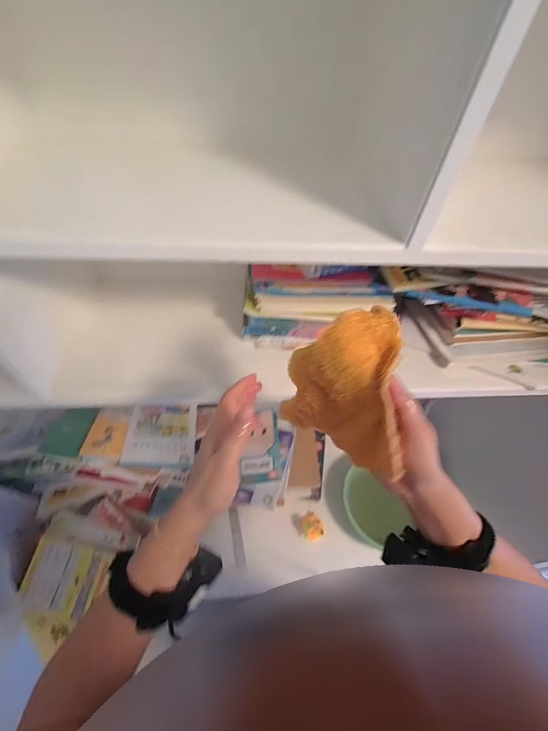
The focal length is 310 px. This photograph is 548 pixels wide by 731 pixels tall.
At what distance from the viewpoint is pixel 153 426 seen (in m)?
0.89

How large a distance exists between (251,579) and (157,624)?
675 mm

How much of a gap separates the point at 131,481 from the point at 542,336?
948 millimetres

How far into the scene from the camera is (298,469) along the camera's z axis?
109.3 cm

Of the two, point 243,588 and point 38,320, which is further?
point 243,588

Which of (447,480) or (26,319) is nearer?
(447,480)

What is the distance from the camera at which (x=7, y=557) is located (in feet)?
2.53

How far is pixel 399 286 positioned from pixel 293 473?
773 mm

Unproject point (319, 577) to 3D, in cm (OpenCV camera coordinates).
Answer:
(6.6, 31.2, 46.3)

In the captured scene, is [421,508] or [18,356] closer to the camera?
[421,508]

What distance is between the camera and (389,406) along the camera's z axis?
269mm

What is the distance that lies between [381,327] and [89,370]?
1.471 feet

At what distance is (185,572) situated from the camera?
309 mm

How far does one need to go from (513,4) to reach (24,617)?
3.949ft

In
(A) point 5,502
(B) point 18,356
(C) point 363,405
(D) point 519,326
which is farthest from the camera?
(A) point 5,502

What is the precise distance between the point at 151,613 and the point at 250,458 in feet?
2.30

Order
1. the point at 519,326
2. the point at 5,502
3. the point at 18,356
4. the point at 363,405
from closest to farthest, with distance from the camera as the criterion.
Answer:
the point at 363,405 < the point at 18,356 < the point at 519,326 < the point at 5,502

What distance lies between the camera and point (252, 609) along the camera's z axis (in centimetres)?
42.9

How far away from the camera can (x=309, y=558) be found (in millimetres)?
899

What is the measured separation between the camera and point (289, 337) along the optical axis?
572 millimetres

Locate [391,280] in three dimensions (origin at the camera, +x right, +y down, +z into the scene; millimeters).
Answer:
(201, -145, 537)

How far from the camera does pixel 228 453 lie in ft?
0.90

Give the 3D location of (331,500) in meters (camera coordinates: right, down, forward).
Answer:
(0.176, 0.408, 0.955)
